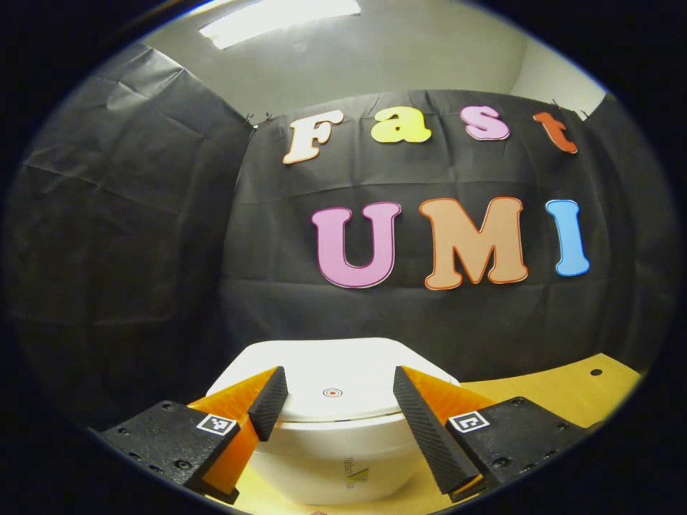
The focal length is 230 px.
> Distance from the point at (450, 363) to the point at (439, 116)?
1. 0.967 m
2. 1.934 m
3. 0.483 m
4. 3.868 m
1.
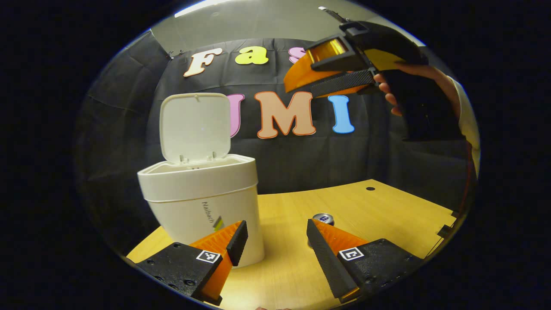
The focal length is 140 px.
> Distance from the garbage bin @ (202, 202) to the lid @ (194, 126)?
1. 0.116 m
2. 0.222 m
2.
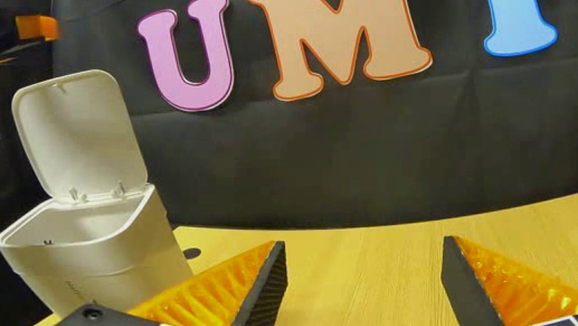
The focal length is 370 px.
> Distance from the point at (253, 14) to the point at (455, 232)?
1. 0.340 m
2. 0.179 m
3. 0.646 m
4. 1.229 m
3.
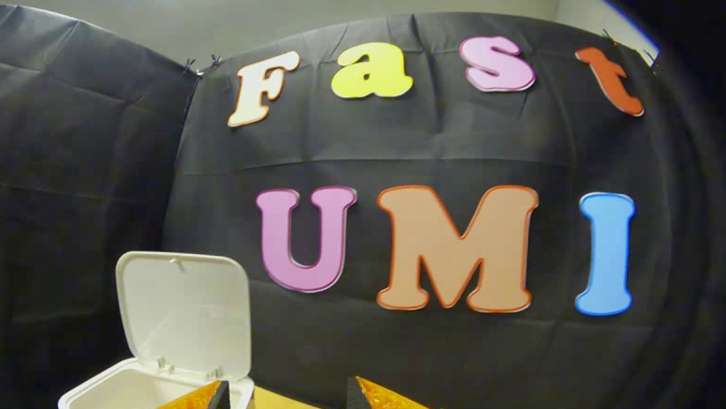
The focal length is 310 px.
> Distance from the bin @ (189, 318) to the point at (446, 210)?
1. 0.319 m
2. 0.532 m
2.
